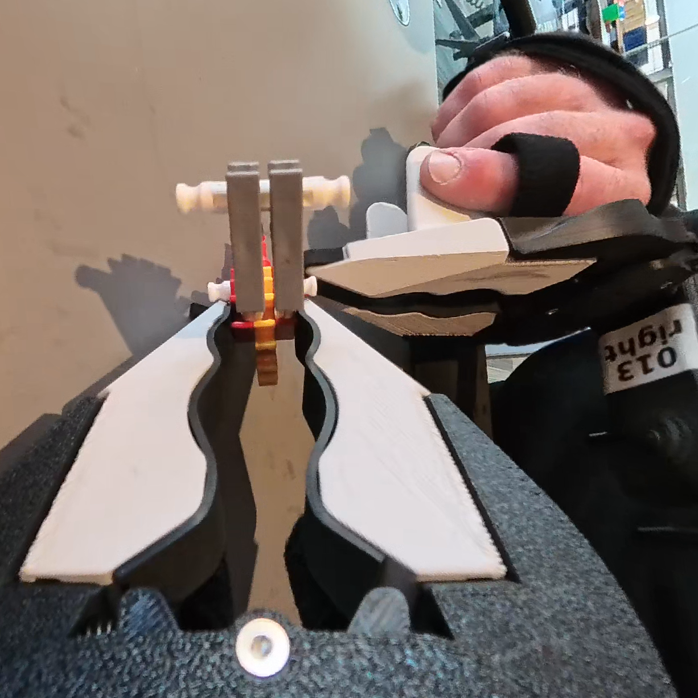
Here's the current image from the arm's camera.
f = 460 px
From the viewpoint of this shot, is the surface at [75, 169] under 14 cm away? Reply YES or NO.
YES
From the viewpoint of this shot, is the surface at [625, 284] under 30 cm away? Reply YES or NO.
YES
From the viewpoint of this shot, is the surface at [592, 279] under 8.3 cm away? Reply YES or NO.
NO
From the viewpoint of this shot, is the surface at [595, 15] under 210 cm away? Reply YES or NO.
NO
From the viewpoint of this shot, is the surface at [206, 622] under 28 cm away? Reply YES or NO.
YES
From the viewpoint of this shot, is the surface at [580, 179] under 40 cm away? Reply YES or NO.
YES
